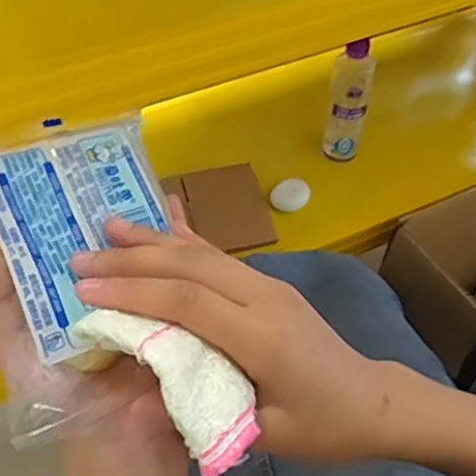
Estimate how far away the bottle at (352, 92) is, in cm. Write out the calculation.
Edges: (359, 39), (337, 161)
True size ≈ 18.1 cm
Size in pixels = √((359 - 337)² + (161 - 39)²) = 124 px
Focal length ≈ 640 px
Depth = focal length × true size / size in pixels = 640 × 18.1 / 124 = 93.4 cm
